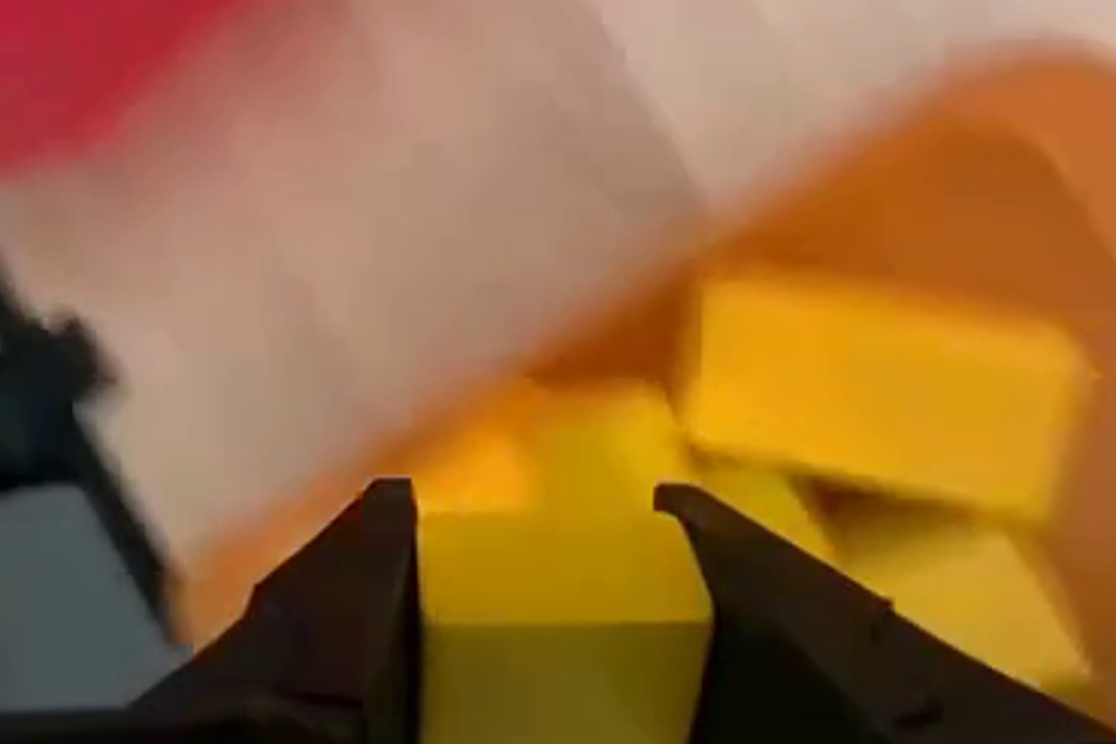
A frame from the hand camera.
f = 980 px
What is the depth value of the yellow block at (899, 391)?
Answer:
167 millimetres
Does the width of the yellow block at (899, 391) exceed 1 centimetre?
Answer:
Yep
